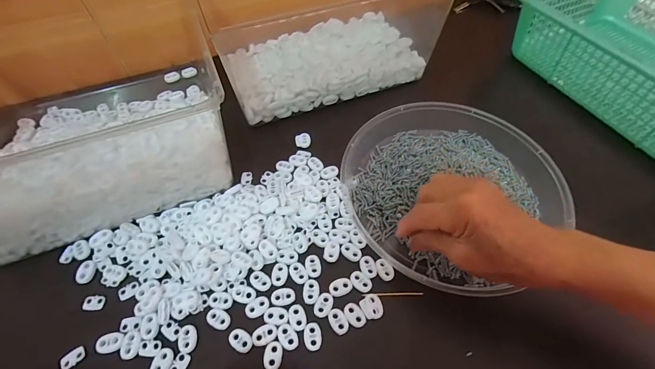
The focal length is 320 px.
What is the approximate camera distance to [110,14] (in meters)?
0.431

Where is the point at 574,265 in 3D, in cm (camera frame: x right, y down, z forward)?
(16.6, 5.4, 21.4)

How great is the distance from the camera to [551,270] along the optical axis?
215 millimetres

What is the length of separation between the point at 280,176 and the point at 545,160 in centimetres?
30.2

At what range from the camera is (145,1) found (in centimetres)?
43.3

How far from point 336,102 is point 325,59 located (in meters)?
0.060

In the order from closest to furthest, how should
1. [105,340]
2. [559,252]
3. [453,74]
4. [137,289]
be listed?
[559,252] < [105,340] < [137,289] < [453,74]

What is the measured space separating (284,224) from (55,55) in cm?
42.1

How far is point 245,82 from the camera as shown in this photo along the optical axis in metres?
0.443

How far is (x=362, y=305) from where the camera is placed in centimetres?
29.9

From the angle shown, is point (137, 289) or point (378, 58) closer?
point (137, 289)

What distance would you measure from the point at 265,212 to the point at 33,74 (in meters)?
0.415

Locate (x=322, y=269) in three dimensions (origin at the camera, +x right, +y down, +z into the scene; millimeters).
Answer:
(-5, 85, 318)

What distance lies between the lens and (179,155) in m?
0.300

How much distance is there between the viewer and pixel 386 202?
0.354m

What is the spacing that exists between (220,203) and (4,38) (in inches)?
14.54

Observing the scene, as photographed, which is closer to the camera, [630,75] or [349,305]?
[349,305]

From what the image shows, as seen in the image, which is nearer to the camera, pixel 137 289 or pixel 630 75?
pixel 137 289

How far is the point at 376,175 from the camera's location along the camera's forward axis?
0.376 metres

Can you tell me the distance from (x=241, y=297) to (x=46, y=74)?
1.487 ft

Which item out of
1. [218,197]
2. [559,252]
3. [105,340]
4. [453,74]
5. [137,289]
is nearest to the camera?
[559,252]

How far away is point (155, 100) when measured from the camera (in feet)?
1.482

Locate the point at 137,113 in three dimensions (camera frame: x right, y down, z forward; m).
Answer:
(-0.258, -0.097, 0.432)
